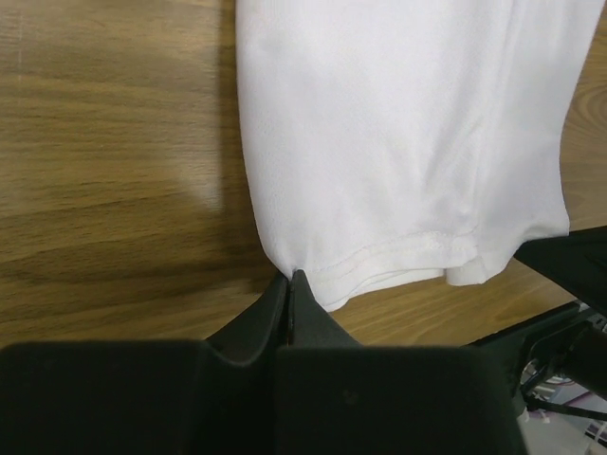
Q: which is deeper the spot at (x=428, y=144) or the spot at (x=470, y=245)
A: The spot at (x=470, y=245).
Q: Is the spot at (x=551, y=220) more remote from the camera than the spot at (x=98, y=93)?
A: Yes.
Q: which one is more distant the spot at (x=154, y=261) or the spot at (x=484, y=310)
A: The spot at (x=484, y=310).
Q: what is distance between the spot at (x=252, y=43) and the spot at (x=154, y=261)
A: 0.084 metres.
Q: Measure the spot at (x=551, y=220) to the spot at (x=484, y=310), straight line.
A: 0.092 metres.
